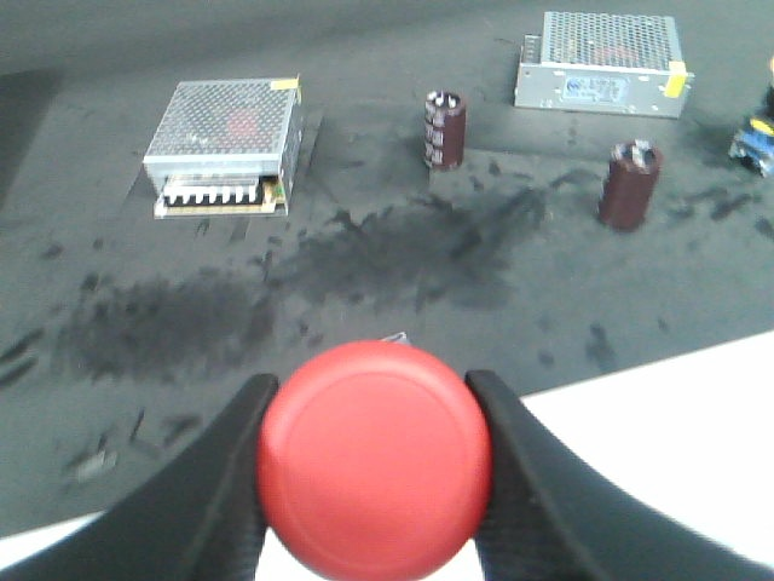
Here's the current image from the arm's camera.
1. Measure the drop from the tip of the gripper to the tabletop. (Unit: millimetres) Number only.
172
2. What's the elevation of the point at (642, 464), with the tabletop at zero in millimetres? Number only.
20
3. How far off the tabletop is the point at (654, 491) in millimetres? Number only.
19
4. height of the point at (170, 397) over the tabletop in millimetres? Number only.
0
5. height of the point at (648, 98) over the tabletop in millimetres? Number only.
17
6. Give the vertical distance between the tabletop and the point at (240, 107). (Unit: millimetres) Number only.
39
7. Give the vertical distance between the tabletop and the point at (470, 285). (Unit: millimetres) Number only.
0
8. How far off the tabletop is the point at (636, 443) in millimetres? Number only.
20
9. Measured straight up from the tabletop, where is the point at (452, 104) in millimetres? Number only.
49
